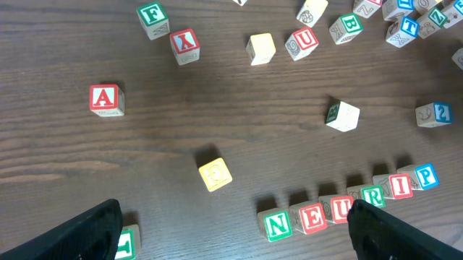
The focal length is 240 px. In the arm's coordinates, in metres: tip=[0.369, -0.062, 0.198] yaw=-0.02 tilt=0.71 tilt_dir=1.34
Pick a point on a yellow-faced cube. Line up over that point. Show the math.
Yellow-faced cube: pixel (215, 175)
Where the gripper would land: (202, 195)
Error right in the image ≈ 0.014 m
Error up in the image ≈ 0.023 m
Image right, in the arm's axes = (cos(yaw), sin(yaw)) = (cos(-0.02), sin(-0.02)) = (1.000, -0.020)
Image up, in the arm's axes = (-sin(yaw), cos(yaw)) = (0.020, 1.000)
Move = error right × image right + error up × image up = 0.014 × (1.000, -0.020) + 0.023 × (0.020, 1.000) = (0.014, 0.023) m
Goal = tip + move = (0.369, -0.062) + (0.014, 0.023) = (0.383, -0.039) m
Length of the move = √(0.014² + 0.023²) = 0.027 m
Lined up to begin with (within 0.02 m)? 0.027 ≥ 0.02, so no
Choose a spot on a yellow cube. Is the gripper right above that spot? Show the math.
Yellow cube: pixel (261, 50)
Where the gripper would land: (202, 195)
Error right in the image ≈ 0.068 m
Error up in the image ≈ 0.188 m
Image right, in the arm's axes = (cos(yaw), sin(yaw)) = (cos(-0.02), sin(-0.02)) = (1.000, -0.020)
Image up, in the arm's axes = (-sin(yaw), cos(yaw)) = (0.020, 1.000)
Move = error right × image right + error up × image up = 0.068 × (1.000, -0.020) + 0.188 × (0.020, 1.000) = (0.072, 0.187) m
Goal = tip + move = (0.369, -0.062) + (0.072, 0.187) = (0.441, 0.125) m
Length of the move = √(0.072² + 0.187²) = 0.200 m
Lined up (within 0.02 m)? 0.200 ≥ 0.02, so no
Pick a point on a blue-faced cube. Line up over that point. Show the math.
Blue-faced cube: pixel (432, 113)
Where the gripper would land: (202, 195)
Error right in the image ≈ 0.331 m
Error up in the image ≈ 0.120 m
Image right, in the arm's axes = (cos(yaw), sin(yaw)) = (cos(-0.02), sin(-0.02)) = (1.000, -0.020)
Image up, in the arm's axes = (-sin(yaw), cos(yaw)) = (0.020, 1.000)
Move = error right × image right + error up × image up = 0.331 × (1.000, -0.020) + 0.120 × (0.020, 1.000) = (0.333, 0.113) m
Goal = tip + move = (0.369, -0.062) + (0.333, 0.113) = (0.702, 0.051) m
Length of the move = √(0.333² + 0.113²) = 0.352 m
Lined up to begin with (within 0.02 m)? 0.352 ≥ 0.02, so no
